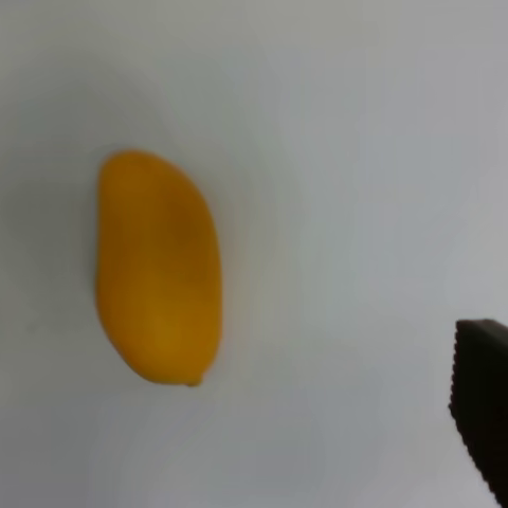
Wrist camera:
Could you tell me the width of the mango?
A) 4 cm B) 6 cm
B) 6 cm
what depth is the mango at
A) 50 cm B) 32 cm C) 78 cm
B) 32 cm
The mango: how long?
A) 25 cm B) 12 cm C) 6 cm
B) 12 cm
